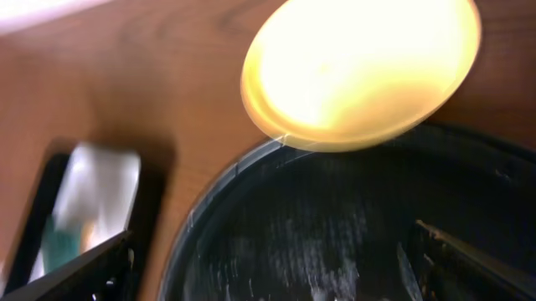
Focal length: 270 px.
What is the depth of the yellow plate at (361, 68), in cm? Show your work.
Physical size: about 18.4 cm
Edge pixels: (241, 76), (466, 76)
Size in the image = 466 - 241 = 225 px
Depth = focal length * physical size / size in the image = 270 * 18.4 / 225 = 22.1 cm
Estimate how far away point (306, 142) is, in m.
0.225
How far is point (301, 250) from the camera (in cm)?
22.9
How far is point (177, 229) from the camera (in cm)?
28.8
